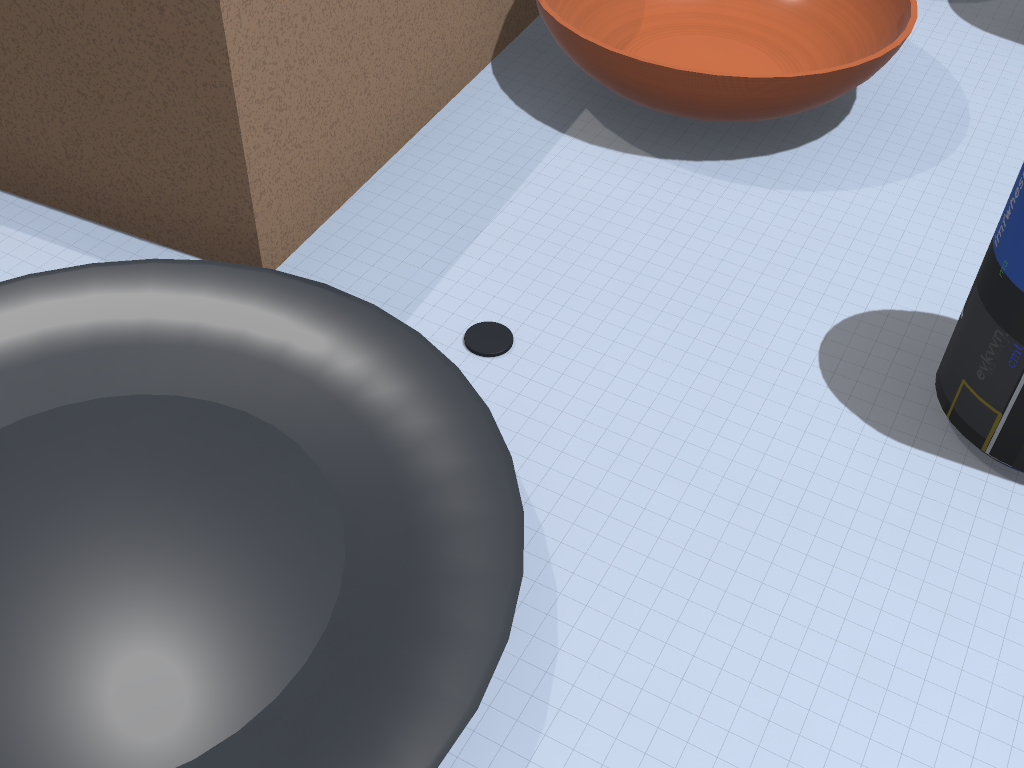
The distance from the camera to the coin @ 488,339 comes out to 0.411 meters.
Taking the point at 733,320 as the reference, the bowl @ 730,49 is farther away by 0.155 meters.
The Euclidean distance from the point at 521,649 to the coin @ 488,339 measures 0.134 meters.
